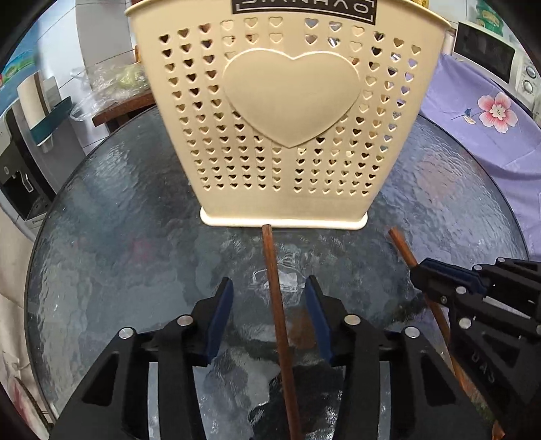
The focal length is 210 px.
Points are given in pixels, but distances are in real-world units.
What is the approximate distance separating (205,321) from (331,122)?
0.344ft

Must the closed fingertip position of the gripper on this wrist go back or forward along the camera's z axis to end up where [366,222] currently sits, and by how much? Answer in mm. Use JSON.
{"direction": "forward", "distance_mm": 28}

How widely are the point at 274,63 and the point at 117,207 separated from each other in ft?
0.671

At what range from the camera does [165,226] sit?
16.0 centimetres

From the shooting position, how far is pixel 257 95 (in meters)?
0.075

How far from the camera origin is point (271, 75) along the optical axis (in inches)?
2.62

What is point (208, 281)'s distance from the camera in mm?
133

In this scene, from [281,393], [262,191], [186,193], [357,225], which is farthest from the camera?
[186,193]

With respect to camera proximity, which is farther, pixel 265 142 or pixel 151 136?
pixel 151 136

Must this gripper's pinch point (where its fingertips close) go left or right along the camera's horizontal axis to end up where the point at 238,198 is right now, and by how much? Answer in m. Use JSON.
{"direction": "left", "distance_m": 0.021}

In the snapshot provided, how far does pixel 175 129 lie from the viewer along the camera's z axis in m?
0.090

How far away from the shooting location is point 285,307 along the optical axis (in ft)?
0.401

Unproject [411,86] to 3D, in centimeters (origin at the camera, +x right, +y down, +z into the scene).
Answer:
(6.3, -6.3, 6.0)

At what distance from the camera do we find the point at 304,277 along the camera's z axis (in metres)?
0.134

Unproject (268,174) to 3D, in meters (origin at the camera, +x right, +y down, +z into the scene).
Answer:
(-0.001, -0.030, 0.116)

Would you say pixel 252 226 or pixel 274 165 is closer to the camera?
pixel 274 165

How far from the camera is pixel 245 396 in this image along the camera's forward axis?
90 mm

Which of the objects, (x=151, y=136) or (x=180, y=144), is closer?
(x=180, y=144)

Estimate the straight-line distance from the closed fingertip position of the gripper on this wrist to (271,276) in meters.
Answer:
0.003

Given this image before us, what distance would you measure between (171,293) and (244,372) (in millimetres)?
71

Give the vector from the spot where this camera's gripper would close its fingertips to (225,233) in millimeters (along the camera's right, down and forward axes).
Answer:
(-34, -30, 24)

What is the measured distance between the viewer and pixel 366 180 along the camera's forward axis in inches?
4.49

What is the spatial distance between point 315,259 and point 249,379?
90mm

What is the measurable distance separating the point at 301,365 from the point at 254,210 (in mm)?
107

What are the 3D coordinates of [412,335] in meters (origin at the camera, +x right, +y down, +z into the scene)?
(0.057, 0.044, 0.061)

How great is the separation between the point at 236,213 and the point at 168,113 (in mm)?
85

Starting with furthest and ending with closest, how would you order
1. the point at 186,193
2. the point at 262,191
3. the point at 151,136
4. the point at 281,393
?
the point at 151,136, the point at 186,193, the point at 262,191, the point at 281,393
